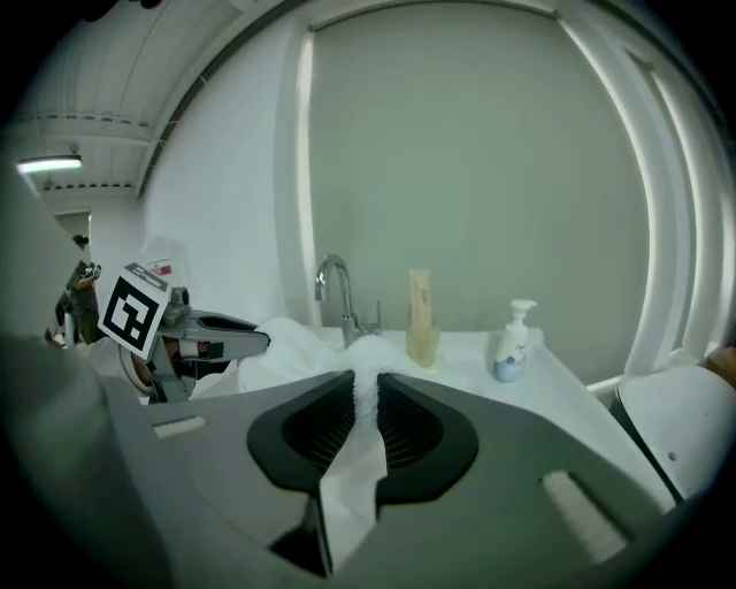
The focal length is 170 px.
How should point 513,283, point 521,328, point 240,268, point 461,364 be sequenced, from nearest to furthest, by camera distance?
1. point 521,328
2. point 461,364
3. point 513,283
4. point 240,268

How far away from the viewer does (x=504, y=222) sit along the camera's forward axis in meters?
0.439

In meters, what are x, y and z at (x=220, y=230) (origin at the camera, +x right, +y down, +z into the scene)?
(-0.673, -0.255, 0.621)

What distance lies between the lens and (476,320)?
518 mm

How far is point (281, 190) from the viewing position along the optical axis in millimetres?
503

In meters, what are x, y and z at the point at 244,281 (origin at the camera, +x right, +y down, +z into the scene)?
(-0.504, -0.023, 0.614)

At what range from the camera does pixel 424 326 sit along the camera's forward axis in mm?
372

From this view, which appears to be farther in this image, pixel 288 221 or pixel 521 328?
pixel 288 221

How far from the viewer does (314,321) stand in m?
0.655

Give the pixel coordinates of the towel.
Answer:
(366,403)

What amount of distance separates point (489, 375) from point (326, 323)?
22.83 inches

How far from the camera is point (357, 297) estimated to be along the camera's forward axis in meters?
0.638

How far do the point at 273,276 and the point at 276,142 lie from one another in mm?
477

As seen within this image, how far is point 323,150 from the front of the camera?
22.06 inches

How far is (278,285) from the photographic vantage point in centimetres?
54.7

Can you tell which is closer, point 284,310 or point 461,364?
point 461,364

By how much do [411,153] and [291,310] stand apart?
66.2 cm

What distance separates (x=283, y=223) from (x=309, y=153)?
0.333 metres
